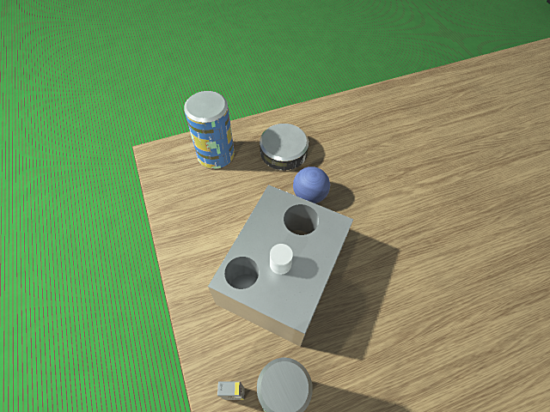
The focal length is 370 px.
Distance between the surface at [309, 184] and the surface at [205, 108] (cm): 19
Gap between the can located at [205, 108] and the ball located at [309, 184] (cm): 12
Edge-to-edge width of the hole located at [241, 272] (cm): 4
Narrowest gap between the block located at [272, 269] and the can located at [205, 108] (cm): 12
